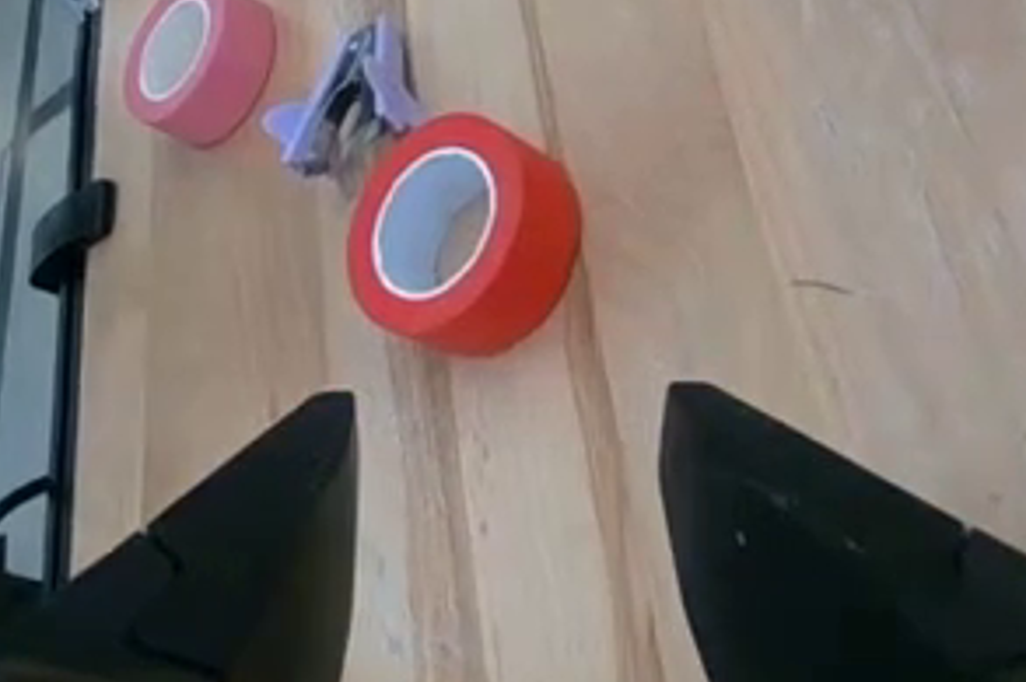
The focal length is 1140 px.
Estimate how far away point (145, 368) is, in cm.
41.4
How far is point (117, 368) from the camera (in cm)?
42.7
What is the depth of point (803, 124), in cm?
25.7
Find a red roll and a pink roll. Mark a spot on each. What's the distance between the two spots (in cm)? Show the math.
Red roll: pixel (467, 302), depth ≈ 27.9 cm
Pink roll: pixel (201, 54), depth ≈ 40.8 cm
Difference in the image plane ≈ 12.0 cm
Depth difference = 40.8 - 27.9 = 12.9 cm
Total distance = √(difference in the image plane² + depth difference²) = √(12.0² + 12.9²) = 17.6 cm
